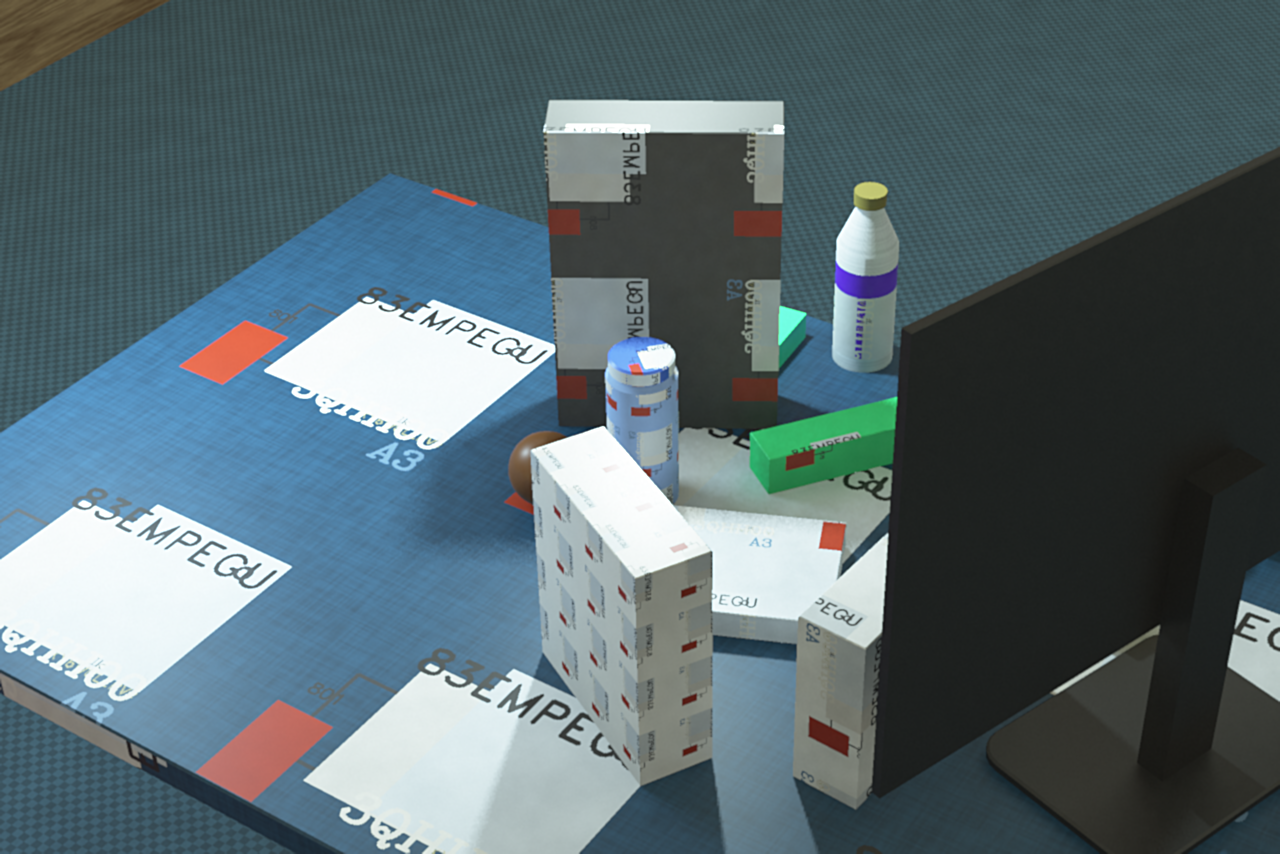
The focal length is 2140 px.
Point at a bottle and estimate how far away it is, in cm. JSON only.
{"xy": [865, 284], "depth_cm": 198.2}
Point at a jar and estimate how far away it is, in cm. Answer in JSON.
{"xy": [646, 408], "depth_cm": 179.7}
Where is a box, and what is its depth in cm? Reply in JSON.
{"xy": [667, 250], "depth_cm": 186.1}
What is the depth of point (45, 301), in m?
3.495
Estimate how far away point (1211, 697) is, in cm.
157.6
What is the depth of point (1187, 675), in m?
1.534
